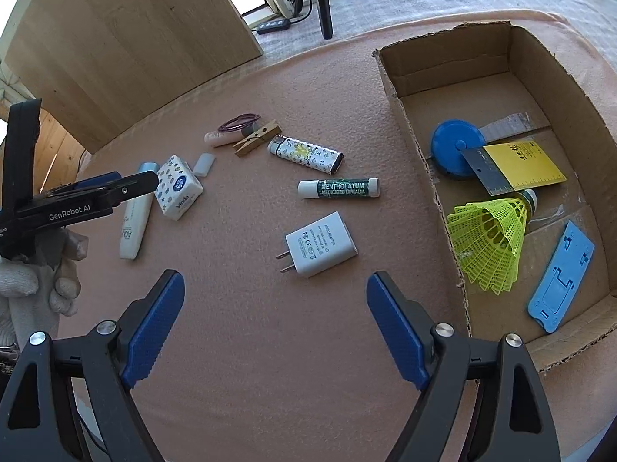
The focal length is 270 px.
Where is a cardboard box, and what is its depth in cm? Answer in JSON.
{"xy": [481, 74], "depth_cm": 19.0}
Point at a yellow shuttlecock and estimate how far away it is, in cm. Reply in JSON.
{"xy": [486, 232], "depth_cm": 14.6}
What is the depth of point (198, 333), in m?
0.238
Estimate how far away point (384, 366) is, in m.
0.154
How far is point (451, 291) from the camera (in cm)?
14.6
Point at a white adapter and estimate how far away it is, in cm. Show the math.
Location: (320, 245)
Endpoints: (303, 227), (323, 270)
Apparent size = sqrt((323 - 303)^2 + (270 - 227)^2) = 47 px
Actual size: about 3.6 cm
Distance from the camera = focal length * actual size / apparent size = 270 * 3.6 / 47 = 20.7 cm
